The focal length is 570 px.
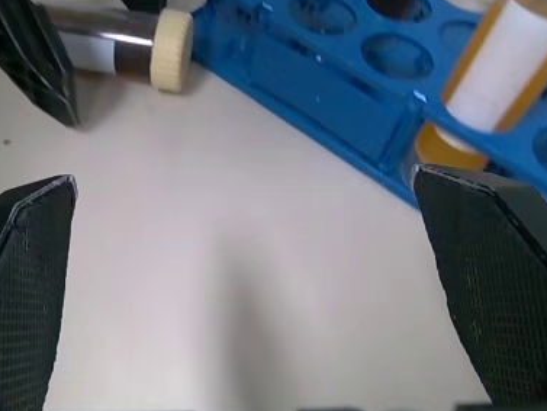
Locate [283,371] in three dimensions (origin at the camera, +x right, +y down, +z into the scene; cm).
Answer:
(0.3, 5.2, 18.6)

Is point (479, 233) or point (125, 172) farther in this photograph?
point (125, 172)

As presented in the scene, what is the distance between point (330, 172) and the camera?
0.792 feet

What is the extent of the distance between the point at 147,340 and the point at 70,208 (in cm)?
9.7

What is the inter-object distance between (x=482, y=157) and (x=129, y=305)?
0.440ft

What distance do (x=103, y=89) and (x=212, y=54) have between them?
5.3 centimetres

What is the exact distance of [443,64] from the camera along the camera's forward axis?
22.5 cm

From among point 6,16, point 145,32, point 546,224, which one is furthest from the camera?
point 145,32

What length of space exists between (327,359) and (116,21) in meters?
0.154

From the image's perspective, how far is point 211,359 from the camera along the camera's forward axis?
18.3 cm

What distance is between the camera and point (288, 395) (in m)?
0.182

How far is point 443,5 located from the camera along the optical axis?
0.249 metres

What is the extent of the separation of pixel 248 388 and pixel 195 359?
0.019m

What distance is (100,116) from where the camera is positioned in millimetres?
234

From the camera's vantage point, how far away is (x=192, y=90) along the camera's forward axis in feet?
0.832

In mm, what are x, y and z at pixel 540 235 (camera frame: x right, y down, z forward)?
(33, 4, 75)

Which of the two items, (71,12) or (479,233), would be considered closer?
(479,233)

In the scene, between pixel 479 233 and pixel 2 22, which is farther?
pixel 2 22

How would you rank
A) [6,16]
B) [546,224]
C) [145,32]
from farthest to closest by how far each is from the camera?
[145,32]
[6,16]
[546,224]

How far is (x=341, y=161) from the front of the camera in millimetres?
246

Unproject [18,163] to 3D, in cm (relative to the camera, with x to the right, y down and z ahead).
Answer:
(-9.8, -1.6, 21.1)

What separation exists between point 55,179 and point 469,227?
6.4 centimetres

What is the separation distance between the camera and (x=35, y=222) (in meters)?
0.078
